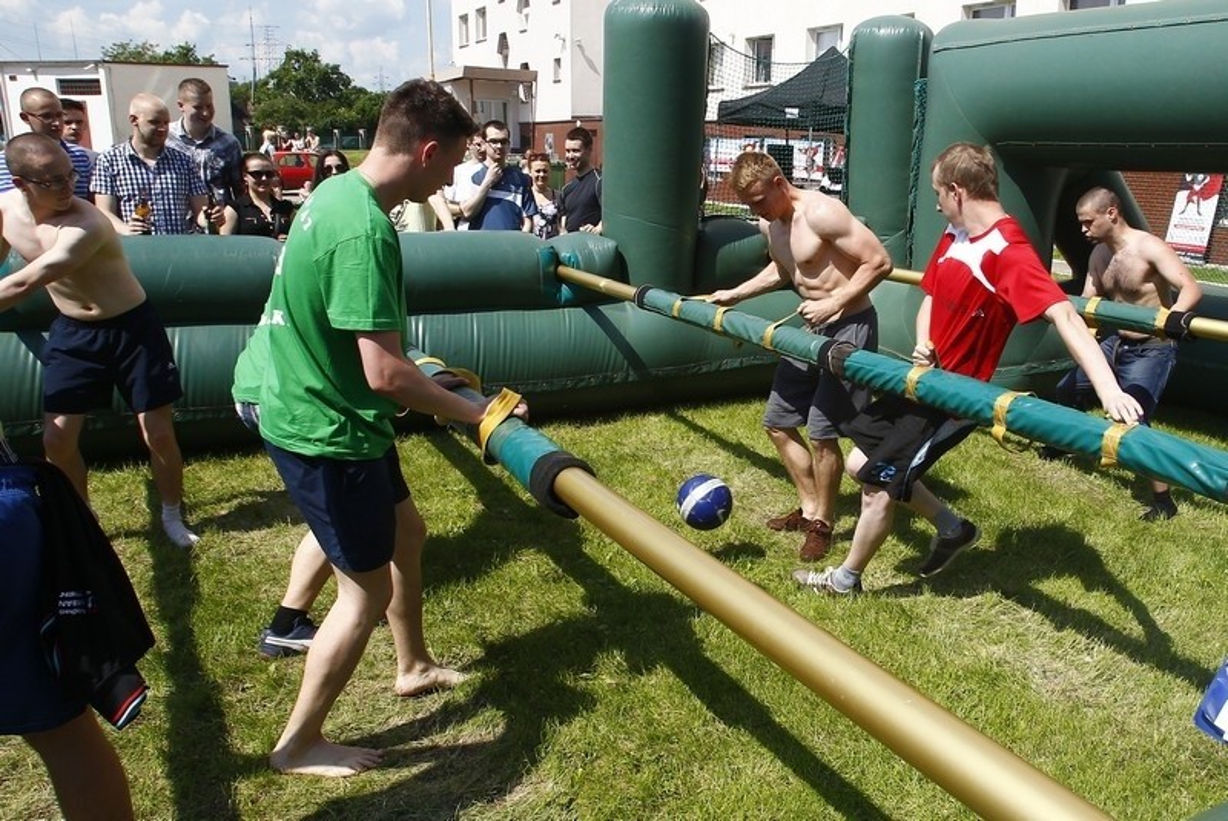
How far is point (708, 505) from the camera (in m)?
3.287
